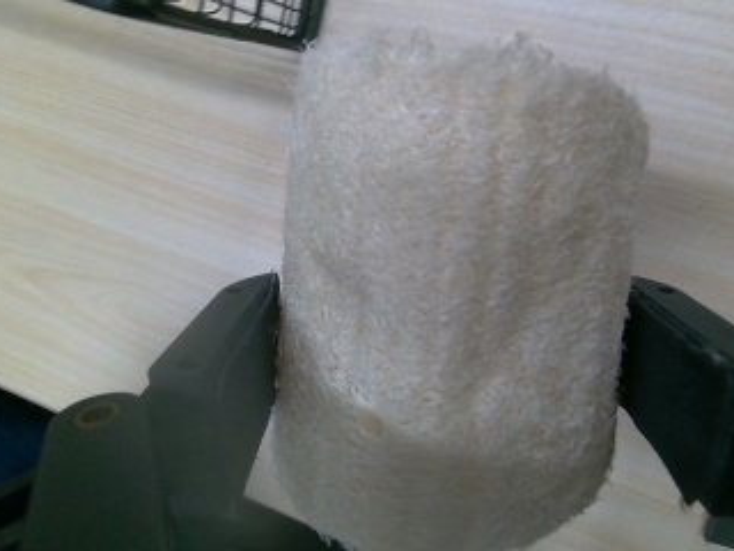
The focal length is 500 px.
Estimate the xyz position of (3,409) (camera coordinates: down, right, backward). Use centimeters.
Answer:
(9.4, -25.2, -36.1)

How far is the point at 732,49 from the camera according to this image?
128 millimetres

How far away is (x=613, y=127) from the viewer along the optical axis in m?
0.063

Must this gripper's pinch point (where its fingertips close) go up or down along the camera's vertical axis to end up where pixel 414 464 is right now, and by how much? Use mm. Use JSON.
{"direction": "down", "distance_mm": 21}

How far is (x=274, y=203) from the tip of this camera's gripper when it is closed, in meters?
0.095

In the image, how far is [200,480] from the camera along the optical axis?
70 mm

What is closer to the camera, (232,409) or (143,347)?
(232,409)

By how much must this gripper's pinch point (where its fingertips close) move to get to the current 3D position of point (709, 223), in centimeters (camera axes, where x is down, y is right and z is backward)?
(-2.2, 8.6, -3.0)

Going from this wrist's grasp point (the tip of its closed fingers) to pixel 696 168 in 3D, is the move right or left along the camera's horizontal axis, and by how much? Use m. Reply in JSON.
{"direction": "right", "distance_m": 0.080}

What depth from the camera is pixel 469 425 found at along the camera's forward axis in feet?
0.230

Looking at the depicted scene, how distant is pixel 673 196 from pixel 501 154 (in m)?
0.112

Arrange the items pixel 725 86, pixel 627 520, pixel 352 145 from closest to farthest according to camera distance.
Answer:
1. pixel 352 145
2. pixel 725 86
3. pixel 627 520

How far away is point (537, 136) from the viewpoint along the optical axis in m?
0.060

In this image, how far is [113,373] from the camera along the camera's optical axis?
24.1 cm

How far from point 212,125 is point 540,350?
15.5cm

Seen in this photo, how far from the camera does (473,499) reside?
0.241ft

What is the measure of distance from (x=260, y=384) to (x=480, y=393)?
0.120 feet

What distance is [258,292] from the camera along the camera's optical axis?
90 mm

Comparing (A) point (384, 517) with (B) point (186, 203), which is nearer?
(A) point (384, 517)

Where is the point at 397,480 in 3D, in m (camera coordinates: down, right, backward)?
(0.031, 0.005, -0.074)

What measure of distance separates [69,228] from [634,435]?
0.787 feet

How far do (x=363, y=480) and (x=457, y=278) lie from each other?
0.035 m

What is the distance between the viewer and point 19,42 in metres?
0.200

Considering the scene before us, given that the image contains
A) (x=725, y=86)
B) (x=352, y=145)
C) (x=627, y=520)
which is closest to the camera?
(x=352, y=145)

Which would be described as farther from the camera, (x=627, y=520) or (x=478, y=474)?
(x=627, y=520)

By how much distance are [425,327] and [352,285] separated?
0.47 inches

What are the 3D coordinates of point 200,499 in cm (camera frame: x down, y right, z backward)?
(3.1, -2.3, -7.1)
